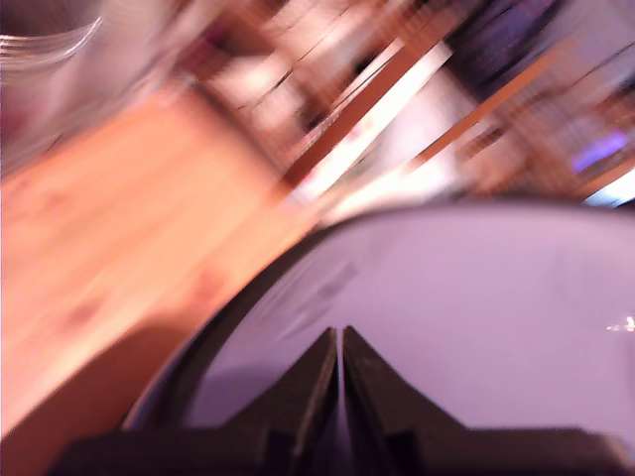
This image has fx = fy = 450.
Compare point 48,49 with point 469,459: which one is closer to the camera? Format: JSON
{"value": "point 469,459"}
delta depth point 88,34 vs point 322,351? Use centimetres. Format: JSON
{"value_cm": 22.7}
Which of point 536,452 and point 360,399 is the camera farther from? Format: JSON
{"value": "point 360,399"}
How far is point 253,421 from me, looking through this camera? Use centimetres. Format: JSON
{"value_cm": 8.2}
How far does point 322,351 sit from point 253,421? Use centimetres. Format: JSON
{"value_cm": 3.4}
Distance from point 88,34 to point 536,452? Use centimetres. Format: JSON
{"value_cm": 39.3}
